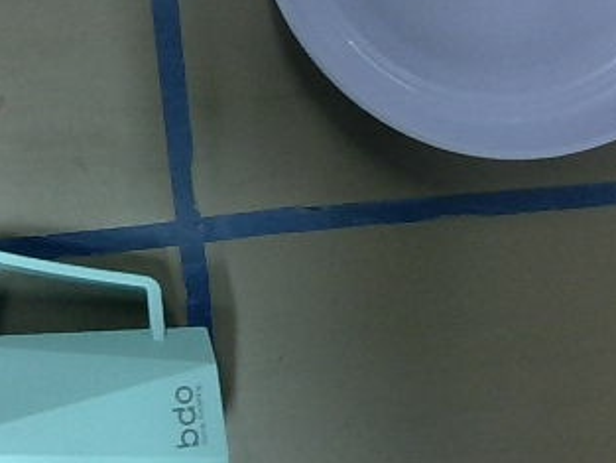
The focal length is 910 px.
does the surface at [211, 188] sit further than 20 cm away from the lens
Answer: Yes.
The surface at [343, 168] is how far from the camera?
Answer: It's 36.5 cm away.
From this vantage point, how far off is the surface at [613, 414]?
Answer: Looks like 40.5 cm.
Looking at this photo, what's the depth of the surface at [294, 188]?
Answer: Around 36.4 cm.
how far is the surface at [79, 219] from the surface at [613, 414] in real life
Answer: Around 24.2 cm, point to point.
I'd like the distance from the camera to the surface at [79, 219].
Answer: 35.5 cm.
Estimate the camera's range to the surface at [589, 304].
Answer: Approximately 39.2 cm.
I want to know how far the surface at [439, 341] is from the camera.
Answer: Somewhere near 38.7 cm.
